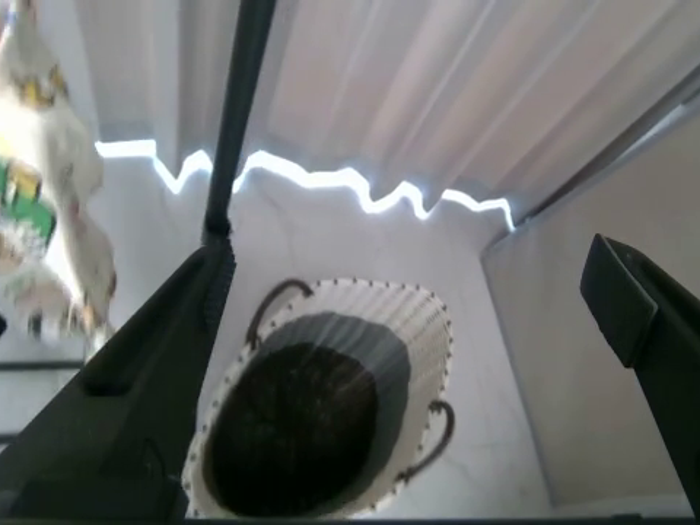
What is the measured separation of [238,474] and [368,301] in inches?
19.33

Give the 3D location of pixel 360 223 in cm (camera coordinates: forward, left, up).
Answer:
(147.3, -3.8, 12.1)

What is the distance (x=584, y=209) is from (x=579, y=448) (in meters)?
0.63

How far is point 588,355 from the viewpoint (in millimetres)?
1190

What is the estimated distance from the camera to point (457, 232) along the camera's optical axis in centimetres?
159.1

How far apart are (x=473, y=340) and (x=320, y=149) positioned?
0.74 m

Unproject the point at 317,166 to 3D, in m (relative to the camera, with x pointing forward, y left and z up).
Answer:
(1.473, 0.098, 0.297)

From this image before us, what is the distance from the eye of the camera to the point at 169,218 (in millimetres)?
1264

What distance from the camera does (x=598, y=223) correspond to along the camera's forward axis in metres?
1.20

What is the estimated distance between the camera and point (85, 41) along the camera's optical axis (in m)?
1.05

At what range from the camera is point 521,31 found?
1059mm

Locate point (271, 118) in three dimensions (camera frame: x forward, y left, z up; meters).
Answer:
(1.294, 0.209, 0.391)

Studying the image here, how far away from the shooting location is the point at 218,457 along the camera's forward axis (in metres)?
1.04

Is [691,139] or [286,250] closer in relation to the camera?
[691,139]

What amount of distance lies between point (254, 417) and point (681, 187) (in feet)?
3.64

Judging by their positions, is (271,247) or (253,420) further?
(271,247)

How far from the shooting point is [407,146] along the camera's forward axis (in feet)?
4.60

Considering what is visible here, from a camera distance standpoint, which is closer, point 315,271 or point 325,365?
point 325,365

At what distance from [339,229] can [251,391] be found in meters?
0.55

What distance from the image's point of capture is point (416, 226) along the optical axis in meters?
1.54

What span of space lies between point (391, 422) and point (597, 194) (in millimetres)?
803
